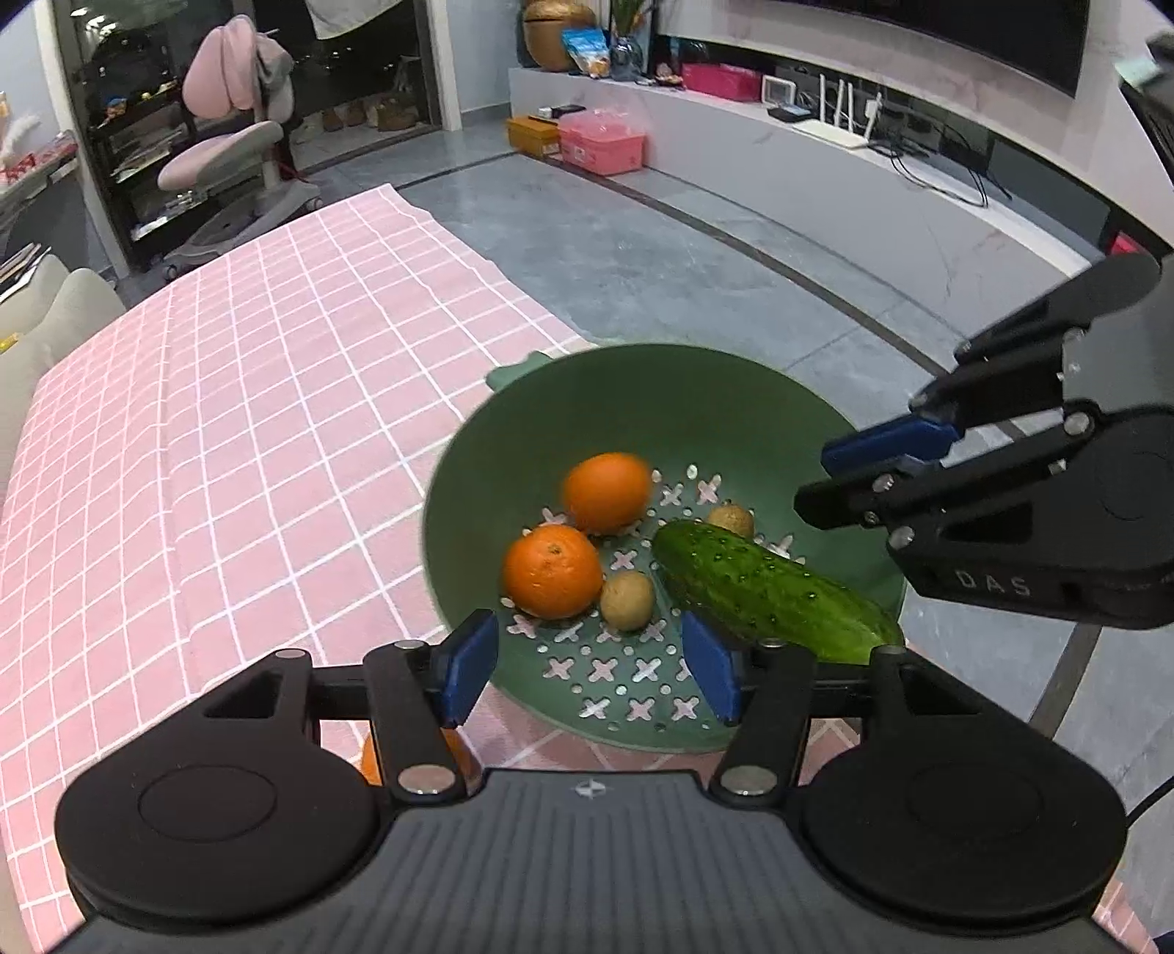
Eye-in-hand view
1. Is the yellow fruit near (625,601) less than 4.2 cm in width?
Yes
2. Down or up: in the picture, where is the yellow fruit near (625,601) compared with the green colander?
Down
